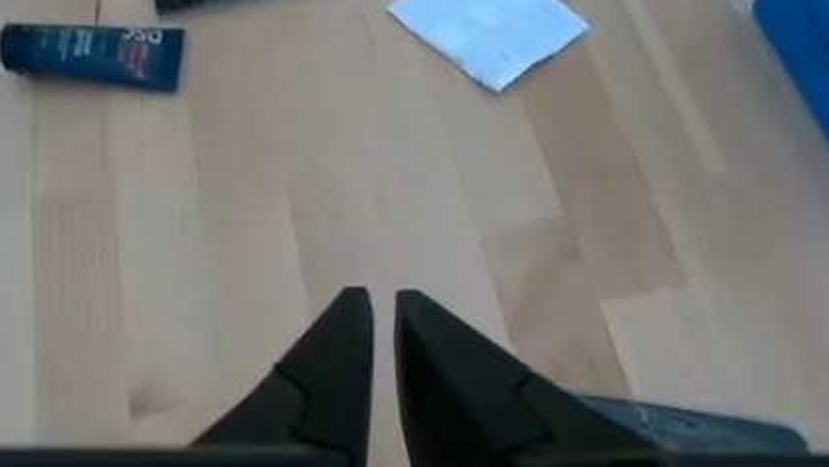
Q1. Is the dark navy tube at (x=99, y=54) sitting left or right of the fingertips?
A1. The side of the gripper that the dark navy tube at (x=99, y=54) is on is the left.

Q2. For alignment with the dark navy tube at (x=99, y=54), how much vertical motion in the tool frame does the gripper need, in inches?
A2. Viewed through the wrist-mounted camera, the dark navy tube at (x=99, y=54) is displaced vertically from the gripper's boresight by 0.4 in up.

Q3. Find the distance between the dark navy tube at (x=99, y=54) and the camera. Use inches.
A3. The dark navy tube at (x=99, y=54) is at a depth of 14.7 in.

